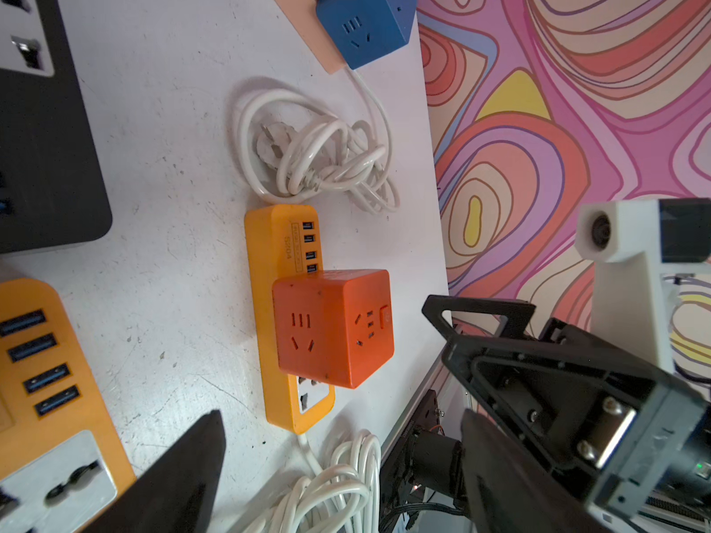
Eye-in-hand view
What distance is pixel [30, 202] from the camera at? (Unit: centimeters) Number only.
10.5

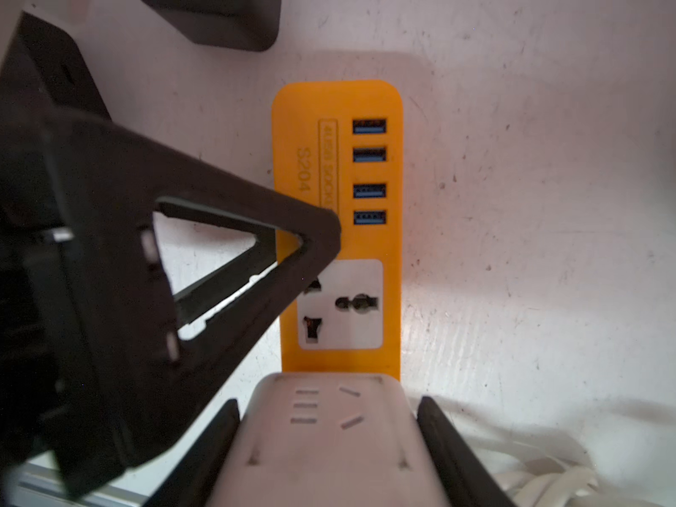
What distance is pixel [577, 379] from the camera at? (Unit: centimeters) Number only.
15.3

